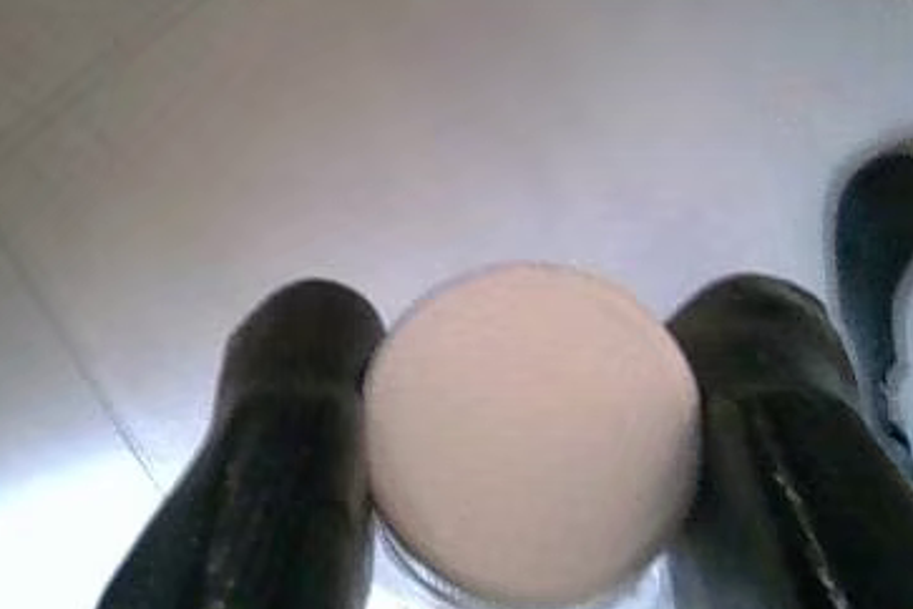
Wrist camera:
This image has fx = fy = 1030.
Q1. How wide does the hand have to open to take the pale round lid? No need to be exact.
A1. ~1 inch

